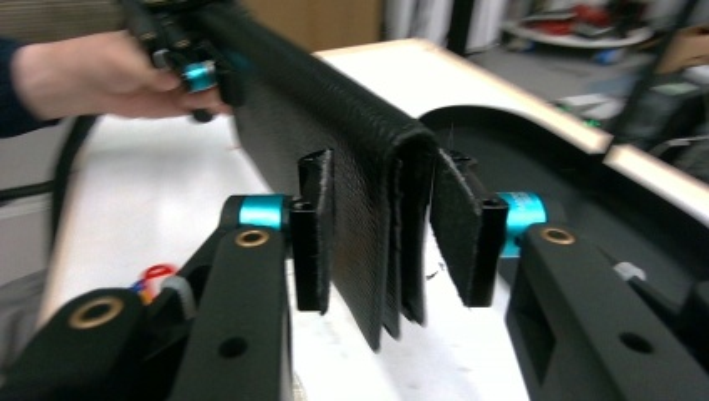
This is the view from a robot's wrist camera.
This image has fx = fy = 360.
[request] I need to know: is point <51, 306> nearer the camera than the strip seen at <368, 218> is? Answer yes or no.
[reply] no
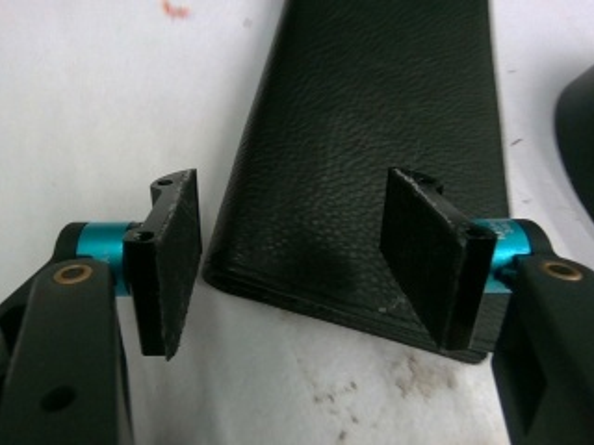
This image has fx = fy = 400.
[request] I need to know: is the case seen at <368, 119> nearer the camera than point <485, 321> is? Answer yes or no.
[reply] no
